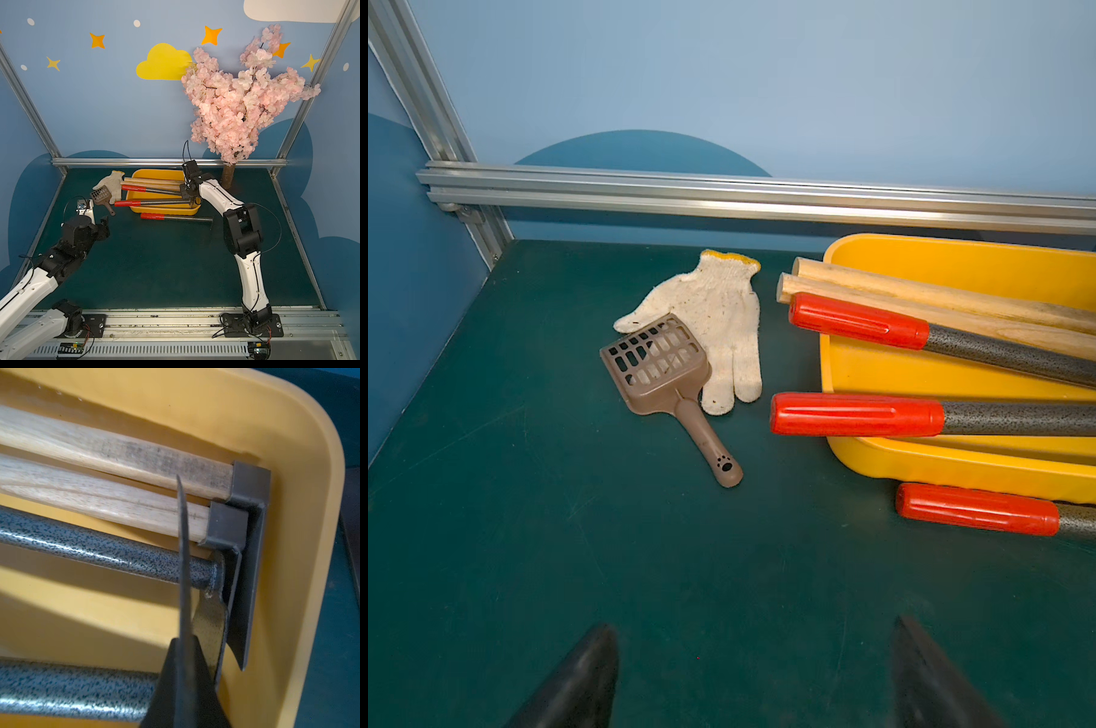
Q: How far in front of the tool tip does the white glove at x=717, y=308 sit along the gripper's axis, ignoring sideways offset?
A: 36.4 centimeters
Q: Question for the scene: gripper goes 85 centimeters ahead in its facing direction — is the yellow storage box at x=995, y=258 still beyond it? Yes or no?
A: No
Q: In the gripper's frame of reference, is the yellow storage box at x=995, y=258 up or down from the jaws' axis, and how much?
A: Up: 1.9 centimeters
Q: Follow the gripper's pointing line: does it get within 3 centimeters of the white glove at x=717, y=308? Yes or no?
A: No
Q: Am I, at my fingertips, closer than 20 centimeters to the brown slotted scoop at x=660, y=371? Yes or no?
A: No
